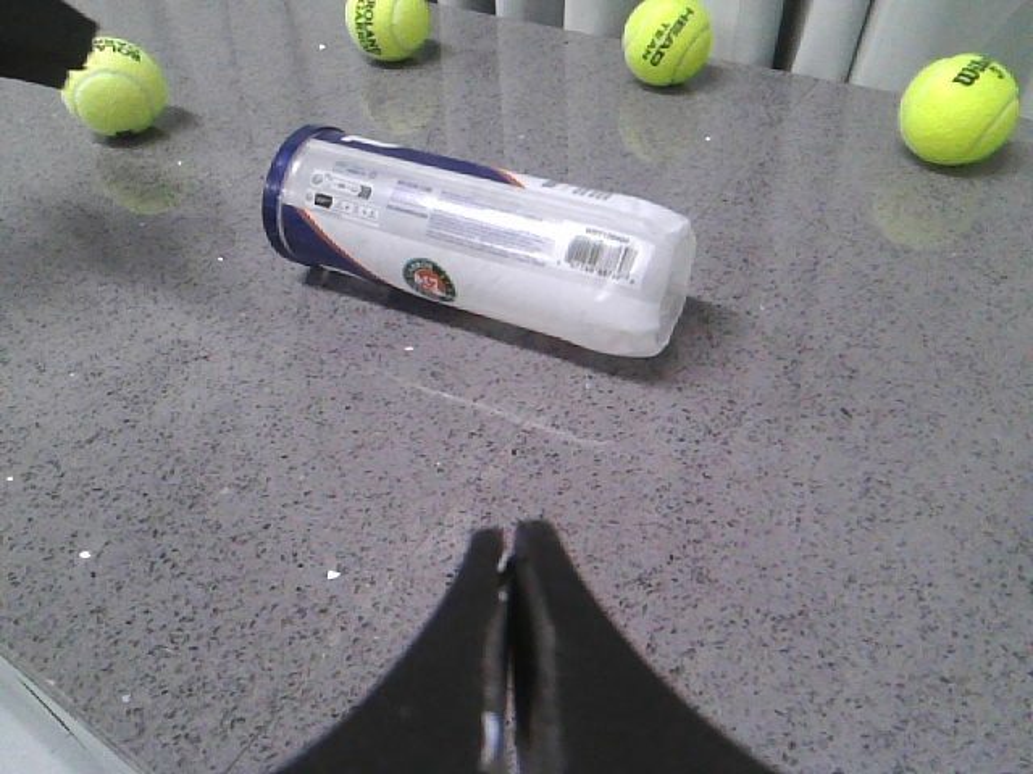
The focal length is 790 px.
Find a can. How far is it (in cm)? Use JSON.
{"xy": [486, 242], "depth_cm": 37.2}
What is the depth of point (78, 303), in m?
0.441
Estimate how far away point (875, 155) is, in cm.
53.5
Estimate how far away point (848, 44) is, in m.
0.609
